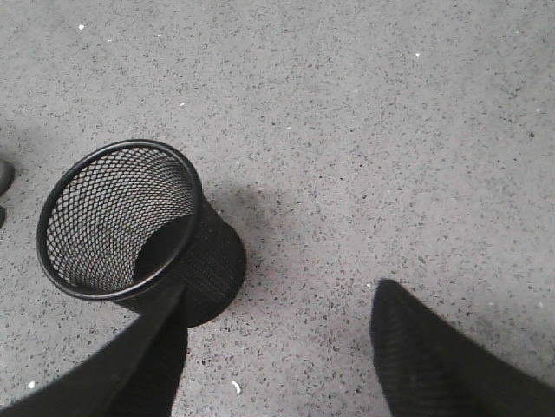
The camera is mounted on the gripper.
- the surface at (244, 173) vs the surface at (125, 175) closest: The surface at (125, 175).
- the surface at (522, 400) camera distance: 62 mm.
- the surface at (521, 192) observed depth: 278 mm.
